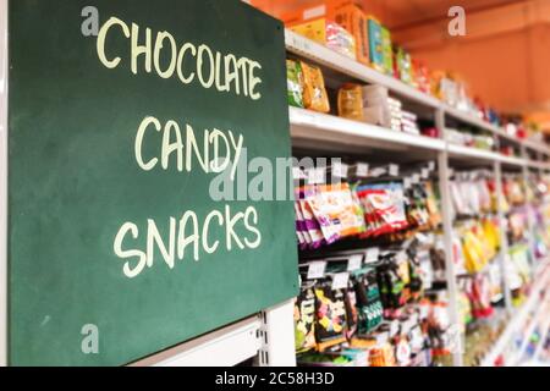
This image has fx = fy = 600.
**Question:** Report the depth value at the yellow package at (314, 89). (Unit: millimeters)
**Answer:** 1837 mm

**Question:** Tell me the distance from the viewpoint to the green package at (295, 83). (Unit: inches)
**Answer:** 69.7 in

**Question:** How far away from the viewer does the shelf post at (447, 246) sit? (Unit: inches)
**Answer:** 107.4 in

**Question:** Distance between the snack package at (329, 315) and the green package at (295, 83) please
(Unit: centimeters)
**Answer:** 70.8 cm

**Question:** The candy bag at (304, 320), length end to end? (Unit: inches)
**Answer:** 7.2 in

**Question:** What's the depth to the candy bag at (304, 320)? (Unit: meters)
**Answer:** 1.763 m

